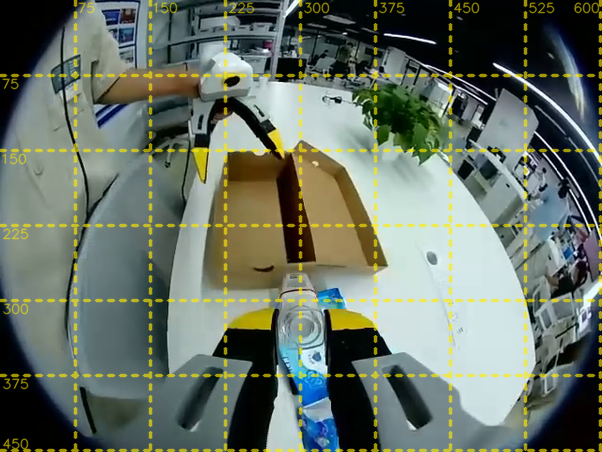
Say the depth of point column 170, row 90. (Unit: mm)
231 millimetres

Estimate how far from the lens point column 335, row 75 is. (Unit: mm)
4398 millimetres

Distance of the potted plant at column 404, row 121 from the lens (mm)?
526 millimetres

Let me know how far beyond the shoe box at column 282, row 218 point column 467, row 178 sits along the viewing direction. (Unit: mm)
2261 millimetres

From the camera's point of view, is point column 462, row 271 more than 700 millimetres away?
no

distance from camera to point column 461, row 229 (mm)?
537 millimetres

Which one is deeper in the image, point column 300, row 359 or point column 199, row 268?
point column 199, row 268

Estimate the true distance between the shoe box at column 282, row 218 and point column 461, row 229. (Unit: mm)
616 millimetres

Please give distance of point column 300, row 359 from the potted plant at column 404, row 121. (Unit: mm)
693 millimetres

